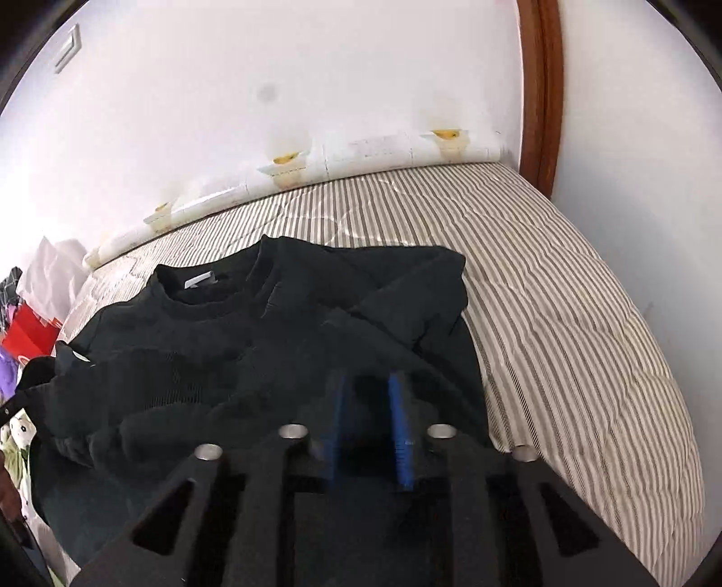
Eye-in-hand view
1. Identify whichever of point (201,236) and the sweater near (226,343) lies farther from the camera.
Point (201,236)
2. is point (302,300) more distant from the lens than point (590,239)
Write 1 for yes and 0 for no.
0
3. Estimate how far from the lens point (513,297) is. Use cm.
20.6 centimetres
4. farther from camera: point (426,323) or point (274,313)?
Point (274,313)
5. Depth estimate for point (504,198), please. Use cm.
29.1 centimetres
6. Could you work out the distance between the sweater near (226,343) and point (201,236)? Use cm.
23.0 centimetres
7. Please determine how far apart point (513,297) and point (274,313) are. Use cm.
19.0 centimetres
